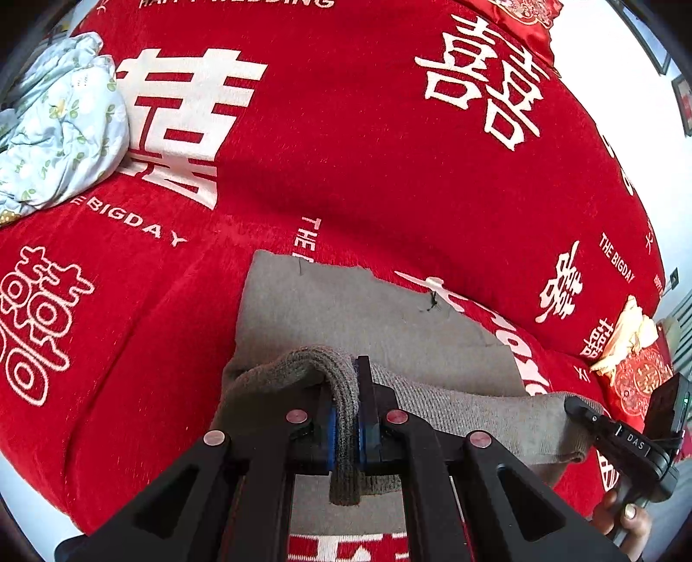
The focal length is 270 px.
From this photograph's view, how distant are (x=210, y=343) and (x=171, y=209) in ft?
0.856

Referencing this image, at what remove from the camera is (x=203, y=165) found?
0.348 m

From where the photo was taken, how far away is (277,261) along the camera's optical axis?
1.080 feet

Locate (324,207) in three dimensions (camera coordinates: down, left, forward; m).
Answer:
(-0.136, 0.038, 0.395)

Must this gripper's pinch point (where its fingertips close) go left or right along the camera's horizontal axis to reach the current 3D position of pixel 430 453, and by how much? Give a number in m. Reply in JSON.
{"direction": "right", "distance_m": 0.023}

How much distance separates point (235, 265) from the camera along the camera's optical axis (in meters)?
0.319

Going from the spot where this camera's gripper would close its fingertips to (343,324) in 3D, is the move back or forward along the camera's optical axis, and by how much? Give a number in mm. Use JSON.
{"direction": "forward", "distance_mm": 177}

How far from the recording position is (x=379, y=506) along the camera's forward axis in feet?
0.589

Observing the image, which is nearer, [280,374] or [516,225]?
[280,374]

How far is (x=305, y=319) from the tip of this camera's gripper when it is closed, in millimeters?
163

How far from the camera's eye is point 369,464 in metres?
0.065

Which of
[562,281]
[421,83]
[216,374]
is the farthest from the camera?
[562,281]

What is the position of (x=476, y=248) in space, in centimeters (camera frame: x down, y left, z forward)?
(-8.1, -21.9, 41.6)

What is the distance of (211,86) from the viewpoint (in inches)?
11.47

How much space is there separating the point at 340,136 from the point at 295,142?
0.219 feet

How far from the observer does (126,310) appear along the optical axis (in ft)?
0.705

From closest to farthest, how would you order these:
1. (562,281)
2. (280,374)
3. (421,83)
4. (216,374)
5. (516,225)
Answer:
(280,374)
(216,374)
(421,83)
(516,225)
(562,281)

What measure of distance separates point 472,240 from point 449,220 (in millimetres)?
57

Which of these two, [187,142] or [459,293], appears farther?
[459,293]

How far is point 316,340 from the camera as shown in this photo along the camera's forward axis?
27.4 cm

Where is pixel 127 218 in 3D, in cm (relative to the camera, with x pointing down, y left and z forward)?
(-11.0, 31.9, 27.4)

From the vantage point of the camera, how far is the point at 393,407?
0.287ft

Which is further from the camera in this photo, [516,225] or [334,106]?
[516,225]

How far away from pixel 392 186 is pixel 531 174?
0.901 feet

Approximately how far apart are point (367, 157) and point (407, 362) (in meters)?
0.286

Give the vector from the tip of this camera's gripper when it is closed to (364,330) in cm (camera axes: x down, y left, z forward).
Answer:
(0.7, -1.9, 18.4)

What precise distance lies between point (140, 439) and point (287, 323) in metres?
0.190
